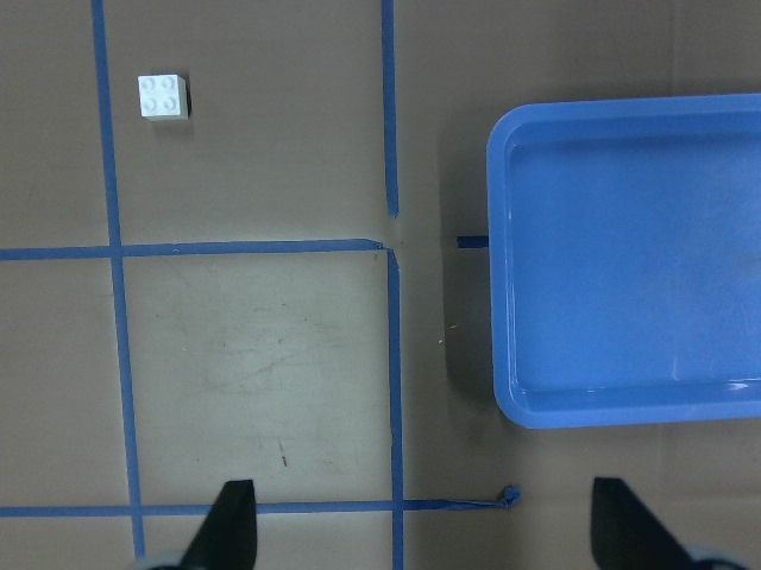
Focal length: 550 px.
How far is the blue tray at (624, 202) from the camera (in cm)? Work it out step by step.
Actual size ≈ 26.4 cm
Edge pixels: (622, 100), (633, 422)
Size in pixels = √((633 − 622)² + (422 − 100)²) = 322 px
Distance from the camera = focal length × actual size ÷ size in pixels = 550 × 26.4 ÷ 322 = 45.1 cm
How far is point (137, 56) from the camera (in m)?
0.462
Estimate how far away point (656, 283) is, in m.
0.478
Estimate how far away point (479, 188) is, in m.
0.472
